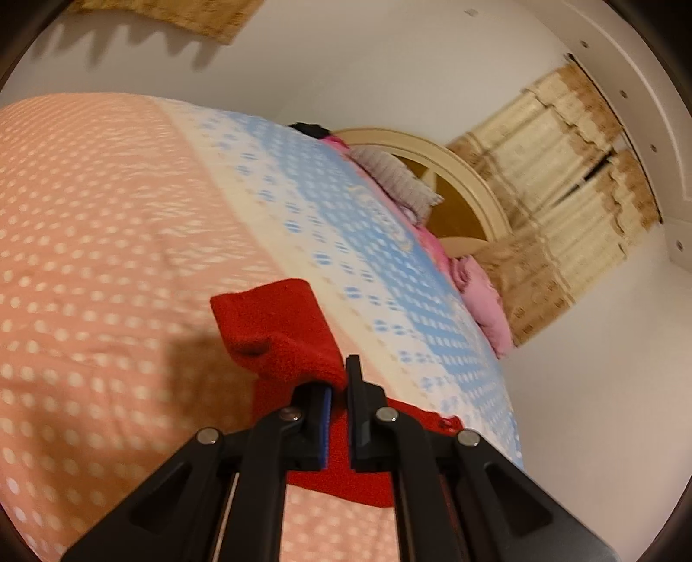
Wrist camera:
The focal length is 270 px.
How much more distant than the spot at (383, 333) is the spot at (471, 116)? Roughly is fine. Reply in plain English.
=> Depth difference is 35 inches.
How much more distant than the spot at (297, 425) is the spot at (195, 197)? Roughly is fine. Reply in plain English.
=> Depth difference is 8 inches.
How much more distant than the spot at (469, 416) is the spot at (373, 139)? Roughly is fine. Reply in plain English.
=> Depth difference is 41 inches.
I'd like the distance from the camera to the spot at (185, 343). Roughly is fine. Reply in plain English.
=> About 7 inches from the camera.
